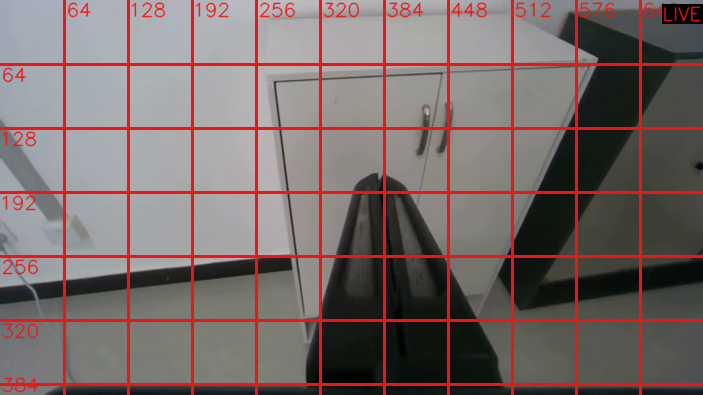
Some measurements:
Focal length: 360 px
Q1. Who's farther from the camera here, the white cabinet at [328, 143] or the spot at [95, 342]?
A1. The spot at [95, 342]

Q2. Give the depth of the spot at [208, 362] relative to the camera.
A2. 108.6 centimetres

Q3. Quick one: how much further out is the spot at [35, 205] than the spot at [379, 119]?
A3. 35.9 centimetres

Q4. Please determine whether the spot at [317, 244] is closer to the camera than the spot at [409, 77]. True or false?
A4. False

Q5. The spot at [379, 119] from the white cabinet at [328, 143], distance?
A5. 9.8 centimetres

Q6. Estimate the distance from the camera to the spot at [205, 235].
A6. 116.9 centimetres

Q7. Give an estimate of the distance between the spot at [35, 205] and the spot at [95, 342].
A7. 45.8 centimetres

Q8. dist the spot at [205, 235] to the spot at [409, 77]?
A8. 87.1 centimetres

